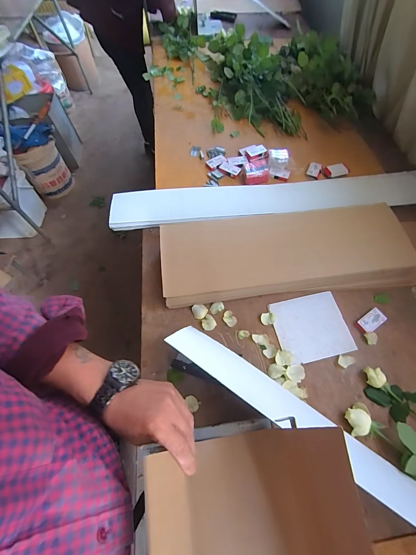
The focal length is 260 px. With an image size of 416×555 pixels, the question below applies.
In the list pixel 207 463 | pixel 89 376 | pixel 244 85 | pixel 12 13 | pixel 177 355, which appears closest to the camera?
pixel 89 376

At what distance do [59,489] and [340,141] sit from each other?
3.792ft

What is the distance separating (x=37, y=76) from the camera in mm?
1700

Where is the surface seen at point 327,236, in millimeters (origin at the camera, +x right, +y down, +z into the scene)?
(311, -105, 654)

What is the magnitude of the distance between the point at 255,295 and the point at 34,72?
6.927 ft

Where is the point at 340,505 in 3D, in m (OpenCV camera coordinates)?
(0.206, 0.351, 0.404)

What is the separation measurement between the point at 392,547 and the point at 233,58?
1.502 m

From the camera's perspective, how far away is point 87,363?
354 mm

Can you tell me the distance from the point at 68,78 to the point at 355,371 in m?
2.698

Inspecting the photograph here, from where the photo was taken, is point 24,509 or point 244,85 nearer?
point 24,509

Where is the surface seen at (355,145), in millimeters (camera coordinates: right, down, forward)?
(543, -485, 910)

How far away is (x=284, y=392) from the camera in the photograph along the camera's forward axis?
538mm

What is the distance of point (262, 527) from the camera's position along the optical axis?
426 mm

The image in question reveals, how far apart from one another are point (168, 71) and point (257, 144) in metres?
0.604

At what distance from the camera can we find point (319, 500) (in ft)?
1.375

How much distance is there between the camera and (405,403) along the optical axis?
0.526 m

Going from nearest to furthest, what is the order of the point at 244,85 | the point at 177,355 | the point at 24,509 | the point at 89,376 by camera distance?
the point at 24,509 → the point at 89,376 → the point at 177,355 → the point at 244,85

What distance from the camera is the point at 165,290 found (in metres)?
0.615

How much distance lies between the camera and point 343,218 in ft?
2.193

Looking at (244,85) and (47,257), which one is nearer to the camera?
(244,85)

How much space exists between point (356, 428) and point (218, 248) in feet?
1.604

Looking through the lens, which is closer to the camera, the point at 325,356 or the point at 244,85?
the point at 325,356

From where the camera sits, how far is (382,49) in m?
0.918
